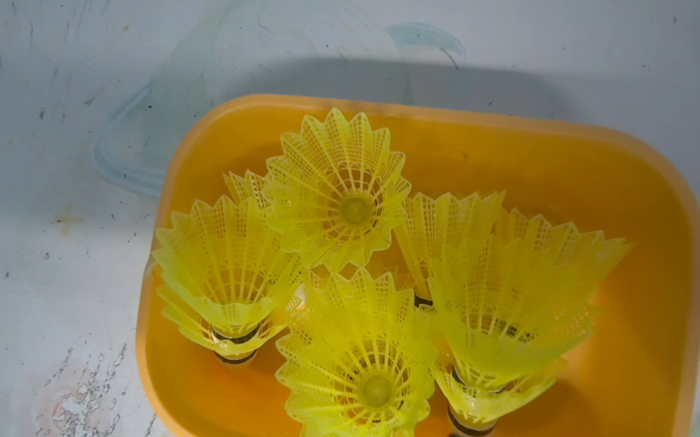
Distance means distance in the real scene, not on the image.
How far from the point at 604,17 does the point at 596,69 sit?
0.105 feet

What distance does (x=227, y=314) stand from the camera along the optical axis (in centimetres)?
15.5

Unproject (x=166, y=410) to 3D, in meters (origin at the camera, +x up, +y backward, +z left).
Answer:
(-0.088, -0.160, 0.089)

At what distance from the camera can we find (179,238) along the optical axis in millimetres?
165

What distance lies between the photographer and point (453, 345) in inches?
5.45

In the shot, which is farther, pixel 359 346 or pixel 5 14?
pixel 5 14

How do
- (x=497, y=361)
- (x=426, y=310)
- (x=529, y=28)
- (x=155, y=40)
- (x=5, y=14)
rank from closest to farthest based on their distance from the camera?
(x=497, y=361) → (x=426, y=310) → (x=529, y=28) → (x=155, y=40) → (x=5, y=14)

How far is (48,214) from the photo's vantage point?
275 millimetres

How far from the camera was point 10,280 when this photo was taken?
0.271 metres

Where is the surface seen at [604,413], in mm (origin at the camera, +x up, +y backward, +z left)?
(-95, -164, -132)

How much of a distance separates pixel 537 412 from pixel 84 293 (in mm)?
321

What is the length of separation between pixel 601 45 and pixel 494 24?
67mm

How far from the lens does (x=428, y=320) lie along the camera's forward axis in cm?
14.8

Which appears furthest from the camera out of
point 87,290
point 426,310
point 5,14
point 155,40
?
point 5,14

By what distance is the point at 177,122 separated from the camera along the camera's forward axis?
27.0cm

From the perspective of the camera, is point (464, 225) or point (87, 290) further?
point (87, 290)

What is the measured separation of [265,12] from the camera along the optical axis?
0.273 metres

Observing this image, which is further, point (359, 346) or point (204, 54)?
point (204, 54)

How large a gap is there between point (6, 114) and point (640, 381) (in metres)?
0.465

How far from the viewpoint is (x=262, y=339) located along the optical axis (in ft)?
0.558

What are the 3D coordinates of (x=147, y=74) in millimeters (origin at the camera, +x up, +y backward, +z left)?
(102, -281, 155)

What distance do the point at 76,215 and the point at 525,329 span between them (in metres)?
0.317

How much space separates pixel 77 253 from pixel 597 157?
1.118 feet
